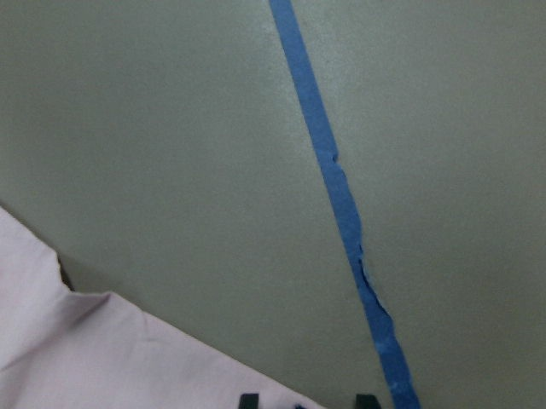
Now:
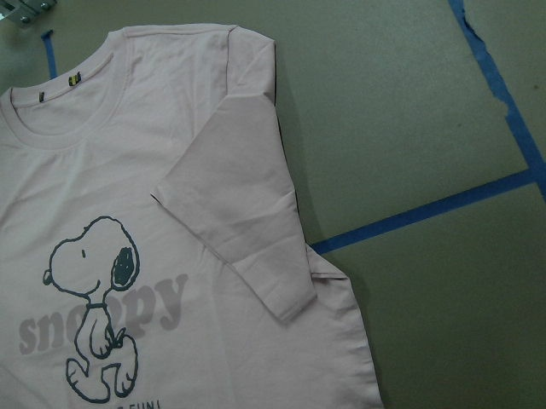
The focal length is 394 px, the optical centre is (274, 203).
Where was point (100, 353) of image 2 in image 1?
out of view
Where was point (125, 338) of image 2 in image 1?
out of view
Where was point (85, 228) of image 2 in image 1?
out of view
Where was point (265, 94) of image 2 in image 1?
out of view
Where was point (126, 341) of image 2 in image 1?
out of view
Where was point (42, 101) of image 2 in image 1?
out of view
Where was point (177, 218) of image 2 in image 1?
out of view
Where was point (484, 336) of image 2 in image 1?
out of view
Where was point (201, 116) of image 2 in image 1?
out of view
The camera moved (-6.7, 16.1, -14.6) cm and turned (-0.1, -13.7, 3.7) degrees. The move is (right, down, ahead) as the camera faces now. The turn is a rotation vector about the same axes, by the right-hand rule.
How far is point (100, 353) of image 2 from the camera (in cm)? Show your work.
Same point in image 1: out of view, so can't triangulate
Estimated depth ≈ 36.6 cm
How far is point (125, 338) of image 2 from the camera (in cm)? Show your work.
Same point in image 1: out of view, so can't triangulate
Estimated depth ≈ 35.9 cm
